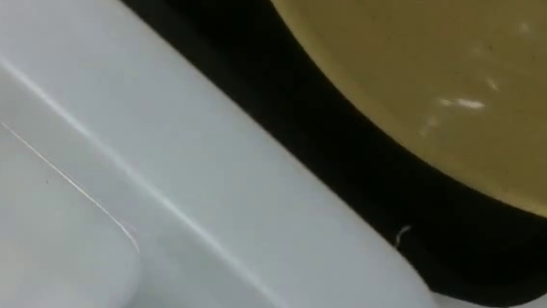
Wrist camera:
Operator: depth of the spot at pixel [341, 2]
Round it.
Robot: 9 in.
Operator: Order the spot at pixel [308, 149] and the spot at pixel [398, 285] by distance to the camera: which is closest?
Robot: The spot at pixel [398, 285].
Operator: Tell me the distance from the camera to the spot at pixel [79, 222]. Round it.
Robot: 10 in.
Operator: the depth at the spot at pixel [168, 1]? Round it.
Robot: 10 in.
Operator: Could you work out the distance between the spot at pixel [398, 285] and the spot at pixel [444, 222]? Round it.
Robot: 6 in.
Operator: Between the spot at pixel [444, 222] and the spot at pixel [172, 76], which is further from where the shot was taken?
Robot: The spot at pixel [444, 222].
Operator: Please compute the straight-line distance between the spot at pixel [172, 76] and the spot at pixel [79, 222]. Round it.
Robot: 6 in.
